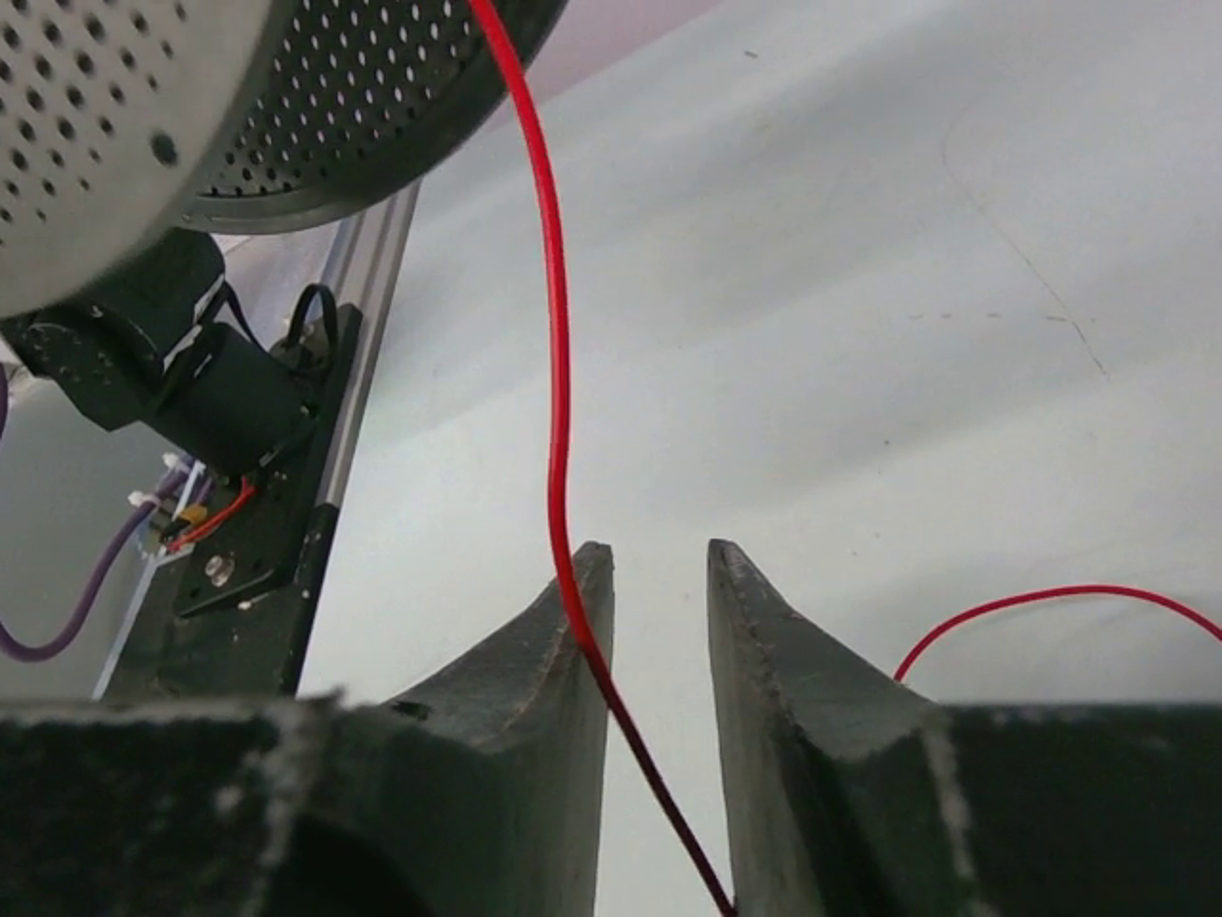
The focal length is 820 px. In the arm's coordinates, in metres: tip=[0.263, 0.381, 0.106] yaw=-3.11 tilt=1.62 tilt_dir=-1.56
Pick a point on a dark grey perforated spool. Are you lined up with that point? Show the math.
Dark grey perforated spool: pixel (382, 94)
Where the gripper would land if lowered vertically: (658, 556)
Error right in the image ≈ -0.019 m
Error up in the image ≈ 0.061 m
Image right, in the arm's axes = (cos(yaw), sin(yaw)) = (cos(-3.11), sin(-3.11)) = (-1.000, -0.032)
Image up, in the arm's axes = (-sin(yaw), cos(yaw)) = (0.032, -1.000)
Move = error right × image right + error up × image up = -0.019 × (-1.000, -0.032) + 0.061 × (0.032, -1.000) = (0.021, -0.060) m
New position = tip + move = (0.263, 0.381) + (0.021, -0.060) = (0.284, 0.321) m
Length of the move = √(0.021² + (-0.060)²) = 0.064 m
Lined up (within 0.02 m)? 0.064 ≥ 0.02, so no
